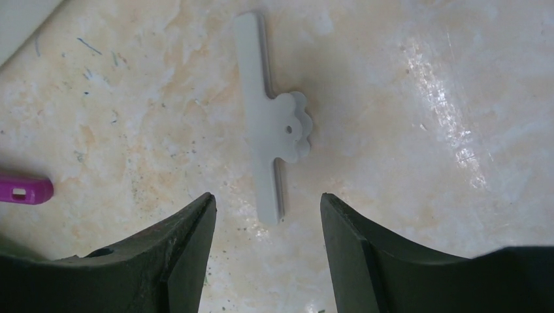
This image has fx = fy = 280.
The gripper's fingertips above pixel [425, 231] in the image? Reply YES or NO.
YES.
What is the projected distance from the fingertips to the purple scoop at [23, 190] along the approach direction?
About 6.9 cm.
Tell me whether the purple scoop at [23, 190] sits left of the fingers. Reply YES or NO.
YES.
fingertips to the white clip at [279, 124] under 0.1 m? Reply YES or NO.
YES.
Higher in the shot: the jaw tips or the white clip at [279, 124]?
The white clip at [279, 124].
